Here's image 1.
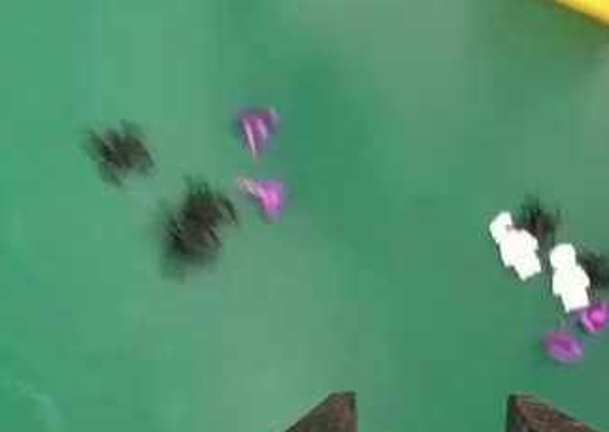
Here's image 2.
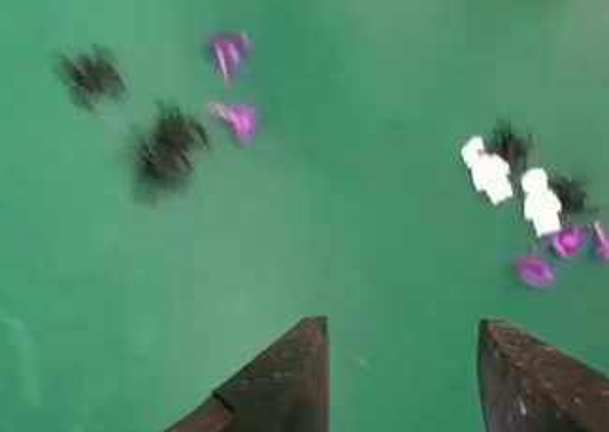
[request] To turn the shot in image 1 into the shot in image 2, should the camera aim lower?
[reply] yes
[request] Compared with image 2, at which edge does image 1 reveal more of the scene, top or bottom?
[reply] top
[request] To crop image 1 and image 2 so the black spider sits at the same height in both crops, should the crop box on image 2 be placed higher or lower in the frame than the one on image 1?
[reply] higher
